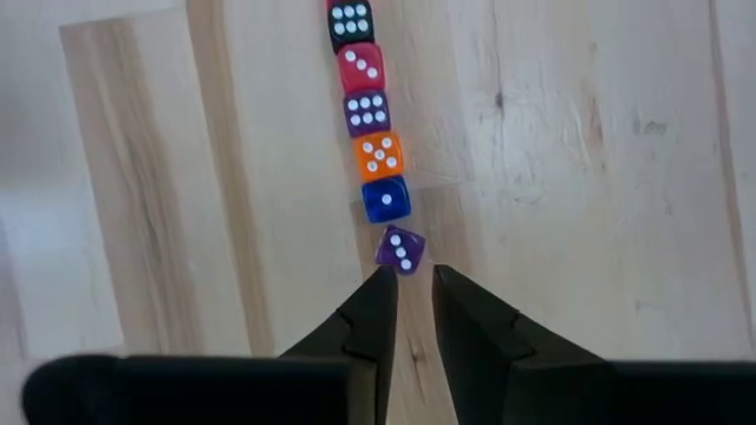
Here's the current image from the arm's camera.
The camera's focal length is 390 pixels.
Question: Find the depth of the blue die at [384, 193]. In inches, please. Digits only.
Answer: 5

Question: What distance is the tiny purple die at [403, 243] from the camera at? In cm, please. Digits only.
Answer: 12

